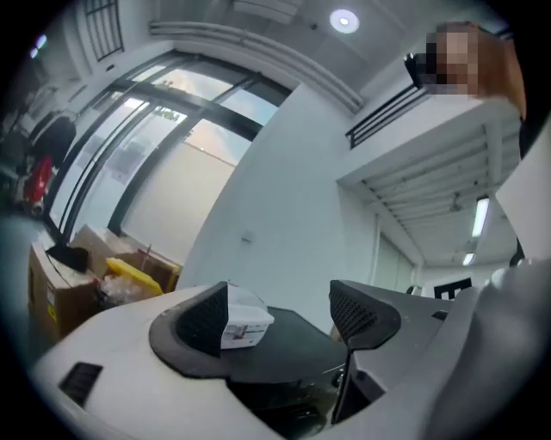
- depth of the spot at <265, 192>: 1.23 m.
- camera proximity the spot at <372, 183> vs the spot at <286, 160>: The spot at <286, 160>.
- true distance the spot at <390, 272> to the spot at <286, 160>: 3.27 m.
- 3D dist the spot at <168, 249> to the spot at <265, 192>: 1.14 m.
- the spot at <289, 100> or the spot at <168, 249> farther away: The spot at <289, 100>.
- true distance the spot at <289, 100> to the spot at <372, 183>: 1.90 m.
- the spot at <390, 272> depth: 2.31 m.
